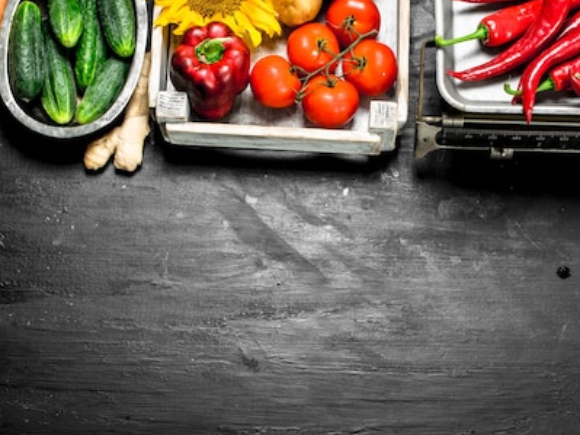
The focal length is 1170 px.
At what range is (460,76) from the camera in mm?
2019

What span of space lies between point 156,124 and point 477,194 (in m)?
0.63

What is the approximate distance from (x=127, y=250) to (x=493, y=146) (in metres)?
0.72

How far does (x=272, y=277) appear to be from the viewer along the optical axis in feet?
7.30

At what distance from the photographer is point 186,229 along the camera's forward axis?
2247 mm

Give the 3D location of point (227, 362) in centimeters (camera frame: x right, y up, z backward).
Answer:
(-12, -27, -220)

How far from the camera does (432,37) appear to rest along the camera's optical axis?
7.49ft

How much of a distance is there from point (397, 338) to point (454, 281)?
0.50 ft

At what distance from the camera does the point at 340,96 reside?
207cm

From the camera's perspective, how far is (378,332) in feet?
7.22

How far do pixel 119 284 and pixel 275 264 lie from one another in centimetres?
30

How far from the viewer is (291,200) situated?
2244 mm

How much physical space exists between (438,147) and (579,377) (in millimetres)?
504

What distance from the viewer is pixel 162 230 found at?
225 cm

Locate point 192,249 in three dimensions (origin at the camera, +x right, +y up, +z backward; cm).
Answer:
(-19, -6, -224)

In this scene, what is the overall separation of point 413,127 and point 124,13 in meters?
0.59

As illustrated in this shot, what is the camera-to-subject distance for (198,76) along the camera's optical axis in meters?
2.03

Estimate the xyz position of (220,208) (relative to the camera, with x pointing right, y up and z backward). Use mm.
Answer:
(-134, 17, -2250)
